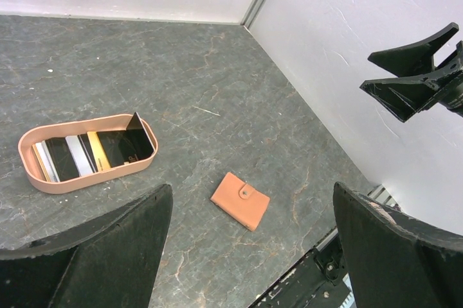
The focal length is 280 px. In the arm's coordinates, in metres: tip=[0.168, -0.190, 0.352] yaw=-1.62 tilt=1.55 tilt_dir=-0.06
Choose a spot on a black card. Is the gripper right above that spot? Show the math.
Black card: pixel (56, 144)
Going straight down, the gripper lands at: (138, 302)
Offset right in the picture: about -0.178 m
Offset up in the picture: about 0.206 m
Picture right, in the arm's axes = (cos(yaw), sin(yaw)) = (cos(-1.62), sin(-1.62)) = (-0.049, -0.999)
Picture up, in the arm's axes = (-sin(yaw), cos(yaw)) = (0.999, -0.049)
Move = offset right * picture right + offset up * picture up = -0.178 * (-0.049, -0.999) + 0.206 * (0.999, -0.049) = (0.215, 0.168) m
New position = tip + move = (0.168, -0.190) + (0.215, 0.168) = (0.383, -0.022) m
Distance to move = sqrt(0.215^2 + 0.168^2) = 0.273 m
Lined up (within 0.02 m)? 0.273 >= 0.02, so no
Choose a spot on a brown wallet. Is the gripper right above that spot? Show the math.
Brown wallet: pixel (242, 201)
Going straight down, the gripper lands at: (138, 302)
Offset right in the picture: about 0.148 m
Offset up in the picture: about 0.188 m
Picture right, in the arm's axes = (cos(yaw), sin(yaw)) = (cos(-1.62), sin(-1.62)) = (-0.049, -0.999)
Picture up, in the arm's axes = (-sin(yaw), cos(yaw)) = (0.999, -0.049)
Move = offset right * picture right + offset up * picture up = 0.148 * (-0.049, -0.999) + 0.188 * (0.999, -0.049) = (0.181, -0.157) m
New position = tip + move = (0.168, -0.190) + (0.181, -0.157) = (0.349, -0.347) m
Distance to move = sqrt(0.181^2 + (-0.157)^2) = 0.240 m
Lined up (within 0.02 m)? 0.240 >= 0.02, so no
